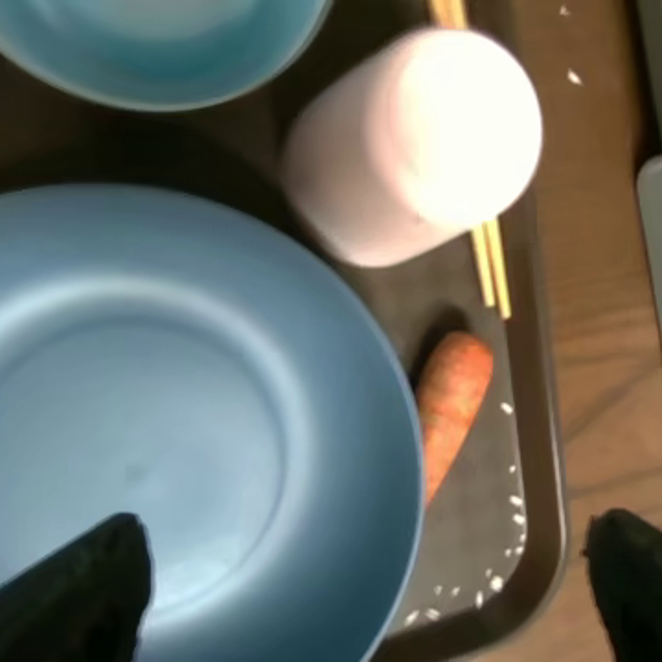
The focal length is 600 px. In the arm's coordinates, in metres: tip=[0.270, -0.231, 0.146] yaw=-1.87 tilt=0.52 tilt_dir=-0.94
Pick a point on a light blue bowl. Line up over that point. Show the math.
Light blue bowl: pixel (136, 54)
Spot straight below the gripper: (240, 399)
Offset right in the picture: about -0.037 m
Offset up in the picture: about 0.127 m
Picture right, in the arm's axes = (cos(yaw), sin(yaw)) = (cos(-1.87), sin(-1.87)) = (-0.295, -0.956)
Picture up, in the arm's axes = (-sin(yaw), cos(yaw)) = (0.956, -0.295)
Move = offset right * picture right + offset up * picture up = -0.037 * (-0.295, -0.956) + 0.127 * (0.956, -0.295) = (0.132, -0.002) m
Target = tip + move = (0.270, -0.231) + (0.132, -0.002) = (0.402, -0.233) m
Length of the move = sqrt(0.132^2 + (-0.002)^2) = 0.132 m
Lined up before moving (within 0.02 m)? 0.132 >= 0.02, so no
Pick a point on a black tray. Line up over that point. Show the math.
Black tray: pixel (22, 138)
Spot straight below the gripper: (240, 399)
Offset right in the picture: about -0.076 m
Offset up in the picture: about 0.096 m
Picture right, in the arm's axes = (cos(yaw), sin(yaw)) = (cos(-1.87), sin(-1.87)) = (-0.295, -0.956)
Picture up, in the arm's axes = (-sin(yaw), cos(yaw)) = (0.956, -0.295)
Move = offset right * picture right + offset up * picture up = -0.076 * (-0.295, -0.956) + 0.096 * (0.956, -0.295) = (0.114, 0.044) m
Target = tip + move = (0.270, -0.231) + (0.114, 0.044) = (0.384, -0.187) m
Length of the move = sqrt(0.114^2 + 0.044^2) = 0.122 m
Lined up before moving (within 0.02 m)? 0.122 >= 0.02, so no
